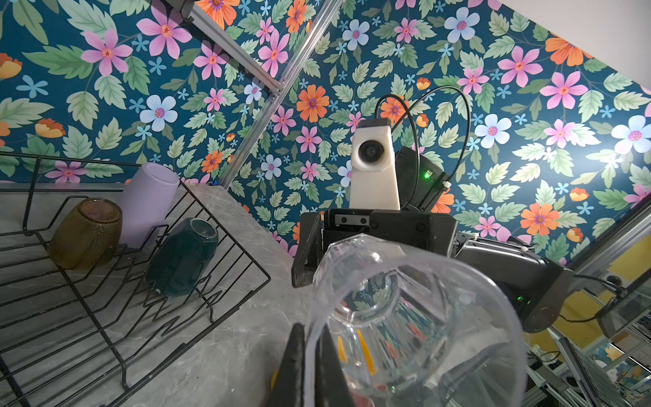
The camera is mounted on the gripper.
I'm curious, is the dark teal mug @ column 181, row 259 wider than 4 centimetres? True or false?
true
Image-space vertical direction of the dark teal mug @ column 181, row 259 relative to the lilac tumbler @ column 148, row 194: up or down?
down
